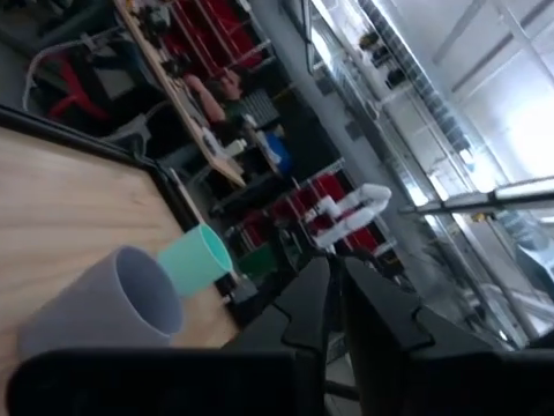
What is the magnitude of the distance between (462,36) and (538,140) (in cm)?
101.7

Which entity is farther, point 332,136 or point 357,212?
point 332,136

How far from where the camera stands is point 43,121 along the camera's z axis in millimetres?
499

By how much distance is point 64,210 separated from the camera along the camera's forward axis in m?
0.45

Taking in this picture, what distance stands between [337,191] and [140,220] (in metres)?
3.30

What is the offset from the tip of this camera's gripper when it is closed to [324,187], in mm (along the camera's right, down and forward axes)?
(472, -224, 3666)

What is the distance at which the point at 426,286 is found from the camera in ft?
13.66

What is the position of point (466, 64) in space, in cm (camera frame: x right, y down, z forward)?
(156.9, -118.9, 298.2)

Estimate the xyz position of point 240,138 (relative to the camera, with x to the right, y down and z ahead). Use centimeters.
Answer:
(-22.4, -43.8, 237.0)

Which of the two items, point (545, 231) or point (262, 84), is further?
point (262, 84)

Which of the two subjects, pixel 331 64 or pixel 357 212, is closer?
pixel 357 212

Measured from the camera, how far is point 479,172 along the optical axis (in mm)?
3232

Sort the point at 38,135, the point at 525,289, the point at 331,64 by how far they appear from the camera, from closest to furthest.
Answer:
the point at 38,135 → the point at 525,289 → the point at 331,64

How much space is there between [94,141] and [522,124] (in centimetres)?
303.0

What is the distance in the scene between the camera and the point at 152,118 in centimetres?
241.1

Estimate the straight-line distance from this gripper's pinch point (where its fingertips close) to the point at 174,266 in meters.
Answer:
0.48

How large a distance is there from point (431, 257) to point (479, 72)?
212.9cm

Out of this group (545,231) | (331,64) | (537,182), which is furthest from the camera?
(331,64)

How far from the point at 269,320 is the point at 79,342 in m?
0.27

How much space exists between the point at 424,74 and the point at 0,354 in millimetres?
3635

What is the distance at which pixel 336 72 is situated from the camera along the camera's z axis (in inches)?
170.22

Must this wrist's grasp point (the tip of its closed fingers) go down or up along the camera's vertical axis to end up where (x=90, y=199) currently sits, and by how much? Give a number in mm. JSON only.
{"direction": "up", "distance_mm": 32}

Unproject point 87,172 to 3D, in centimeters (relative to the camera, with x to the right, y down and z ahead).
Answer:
(-27.4, -5.1, 55.7)

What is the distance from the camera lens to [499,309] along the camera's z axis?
153.34 inches

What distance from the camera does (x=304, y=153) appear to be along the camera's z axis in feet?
13.01

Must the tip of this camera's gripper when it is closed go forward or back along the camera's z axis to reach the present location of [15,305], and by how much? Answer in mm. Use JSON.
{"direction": "forward", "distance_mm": 204}

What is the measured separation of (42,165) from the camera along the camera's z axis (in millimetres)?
465
